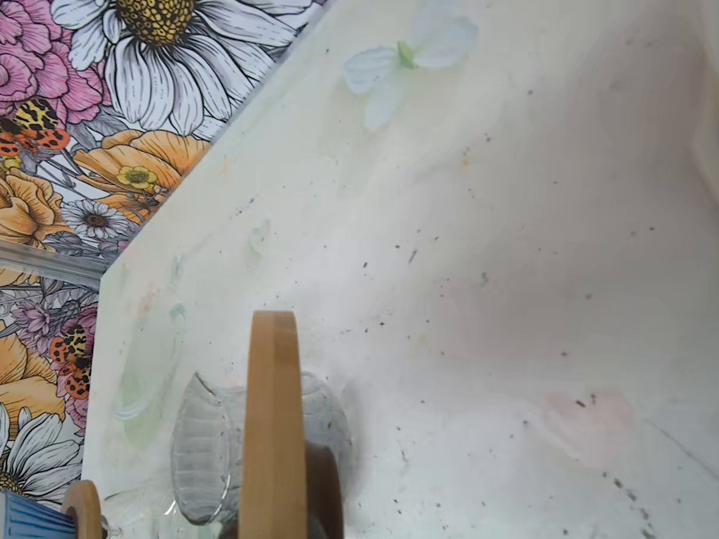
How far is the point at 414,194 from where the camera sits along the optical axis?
285 mm

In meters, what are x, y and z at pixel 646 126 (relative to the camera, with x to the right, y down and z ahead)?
(0.120, -0.056, 0.214)

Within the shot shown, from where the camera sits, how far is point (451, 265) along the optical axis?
25.5 centimetres

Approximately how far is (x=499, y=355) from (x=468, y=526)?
3.31 inches

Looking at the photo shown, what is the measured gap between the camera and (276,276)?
1.195 ft

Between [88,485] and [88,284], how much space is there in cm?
68.3

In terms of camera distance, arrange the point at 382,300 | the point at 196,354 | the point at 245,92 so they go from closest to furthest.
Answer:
the point at 382,300, the point at 196,354, the point at 245,92

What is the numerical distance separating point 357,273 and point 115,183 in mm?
526

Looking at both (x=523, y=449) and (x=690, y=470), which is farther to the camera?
(x=523, y=449)

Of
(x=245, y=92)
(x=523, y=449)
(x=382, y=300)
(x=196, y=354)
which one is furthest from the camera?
(x=245, y=92)

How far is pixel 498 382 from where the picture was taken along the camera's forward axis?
0.729ft

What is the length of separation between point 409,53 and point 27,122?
1.659 feet

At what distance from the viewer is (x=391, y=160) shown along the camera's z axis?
1.000 ft

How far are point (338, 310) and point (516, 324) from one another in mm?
124

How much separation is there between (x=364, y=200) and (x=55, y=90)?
431 millimetres

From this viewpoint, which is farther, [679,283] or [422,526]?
[422,526]

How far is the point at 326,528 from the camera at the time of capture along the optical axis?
0.415 ft

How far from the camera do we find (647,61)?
0.221 m

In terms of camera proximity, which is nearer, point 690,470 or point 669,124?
point 690,470

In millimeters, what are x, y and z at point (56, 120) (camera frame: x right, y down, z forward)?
(-409, -191, 481)

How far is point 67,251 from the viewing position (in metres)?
0.762

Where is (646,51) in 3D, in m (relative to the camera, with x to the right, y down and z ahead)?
(0.123, -0.089, 0.223)

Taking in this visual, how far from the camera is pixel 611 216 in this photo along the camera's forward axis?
212mm
